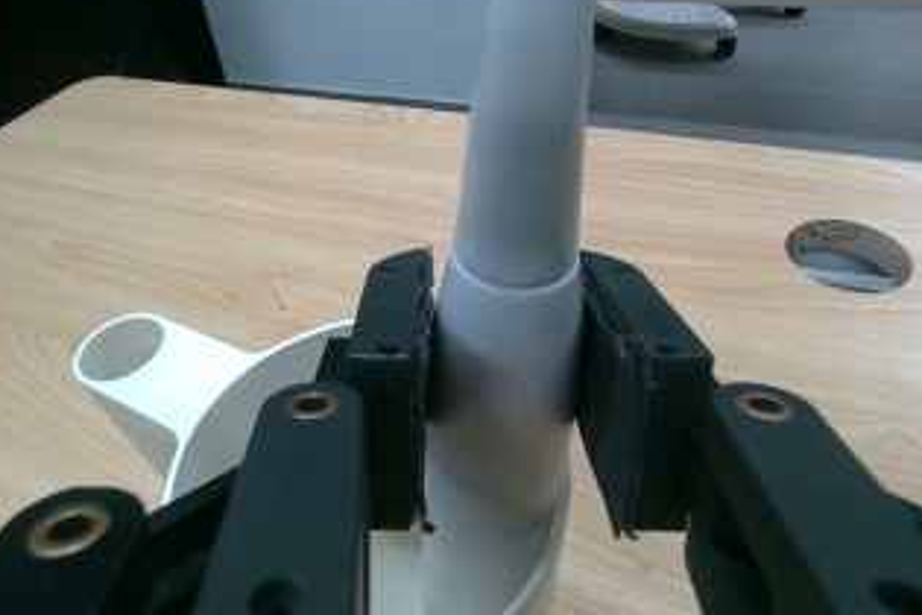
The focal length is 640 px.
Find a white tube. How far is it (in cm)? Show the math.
Pixel: (510, 297)
Endpoints: (450, 257), (579, 267)
Size in pixels = √((579 − 450)² + (267 − 257)²) = 129 px
Actual size ≈ 1.7 cm
Distance = focal length × actual size ÷ size in pixels = 640 × 1.7 ÷ 129 = 8.4 cm
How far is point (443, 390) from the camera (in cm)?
9.1
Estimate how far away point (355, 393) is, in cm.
7.2
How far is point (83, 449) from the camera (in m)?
0.245
